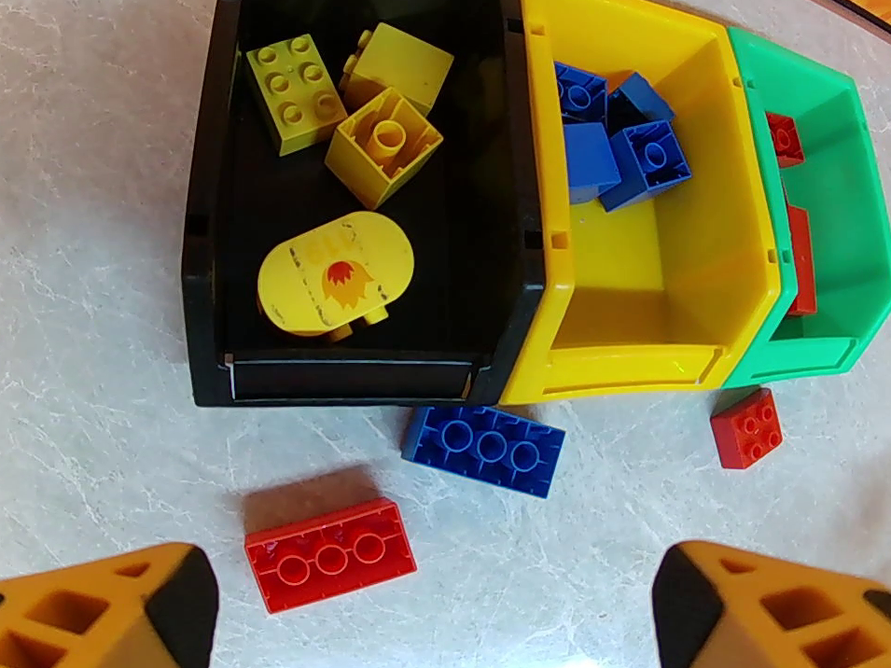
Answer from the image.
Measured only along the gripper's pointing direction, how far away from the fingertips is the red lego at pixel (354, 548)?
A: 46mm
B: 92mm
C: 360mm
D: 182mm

B

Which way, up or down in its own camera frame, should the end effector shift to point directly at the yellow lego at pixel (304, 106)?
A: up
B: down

A

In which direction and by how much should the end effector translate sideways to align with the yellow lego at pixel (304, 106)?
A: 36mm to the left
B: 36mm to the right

A

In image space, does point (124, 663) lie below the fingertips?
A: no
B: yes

B

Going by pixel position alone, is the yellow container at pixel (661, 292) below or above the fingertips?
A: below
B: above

B

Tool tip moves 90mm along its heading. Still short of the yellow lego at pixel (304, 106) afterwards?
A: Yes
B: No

A

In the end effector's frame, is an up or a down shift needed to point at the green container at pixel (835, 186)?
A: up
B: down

B

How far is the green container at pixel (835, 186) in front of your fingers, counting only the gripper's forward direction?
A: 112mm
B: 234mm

B

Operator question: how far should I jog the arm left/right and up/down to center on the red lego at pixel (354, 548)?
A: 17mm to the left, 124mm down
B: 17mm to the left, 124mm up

A

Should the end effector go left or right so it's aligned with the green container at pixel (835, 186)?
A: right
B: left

A

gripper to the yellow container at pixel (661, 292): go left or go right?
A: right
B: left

A

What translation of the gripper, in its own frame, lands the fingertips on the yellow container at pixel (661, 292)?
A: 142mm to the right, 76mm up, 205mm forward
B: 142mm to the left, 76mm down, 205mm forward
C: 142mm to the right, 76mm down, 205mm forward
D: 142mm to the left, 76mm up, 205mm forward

C

